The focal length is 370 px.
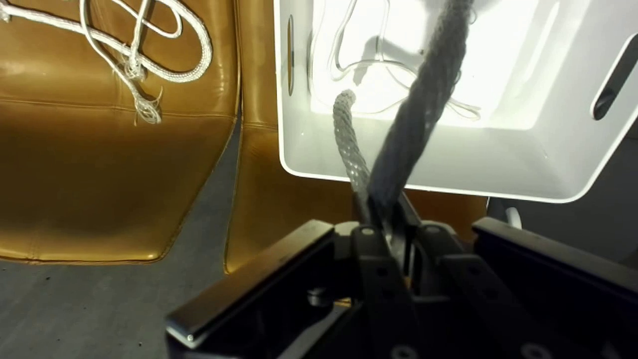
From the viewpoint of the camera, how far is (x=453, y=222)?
0.527 m

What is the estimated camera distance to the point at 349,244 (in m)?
0.130

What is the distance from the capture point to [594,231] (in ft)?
3.208

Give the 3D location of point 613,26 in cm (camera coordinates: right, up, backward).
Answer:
(33.5, 17.3, -41.5)

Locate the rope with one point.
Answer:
(418, 110)

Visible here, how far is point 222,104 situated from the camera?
58.8 centimetres

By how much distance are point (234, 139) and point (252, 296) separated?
534mm

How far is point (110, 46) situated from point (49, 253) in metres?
0.317

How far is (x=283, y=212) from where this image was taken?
52.8 centimetres

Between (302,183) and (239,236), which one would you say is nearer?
(239,236)

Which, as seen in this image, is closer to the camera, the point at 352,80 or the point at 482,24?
the point at 482,24

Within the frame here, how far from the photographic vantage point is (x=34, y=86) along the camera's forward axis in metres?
0.605

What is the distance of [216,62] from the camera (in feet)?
1.830

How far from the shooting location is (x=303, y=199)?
0.546 m

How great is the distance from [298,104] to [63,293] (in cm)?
45.5

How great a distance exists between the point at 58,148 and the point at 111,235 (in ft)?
0.688

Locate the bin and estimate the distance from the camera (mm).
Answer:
[473, 154], 533 mm

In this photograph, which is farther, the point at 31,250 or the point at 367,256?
the point at 31,250

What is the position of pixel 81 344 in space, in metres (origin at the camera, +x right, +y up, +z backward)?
(-0.323, -0.225, -0.499)
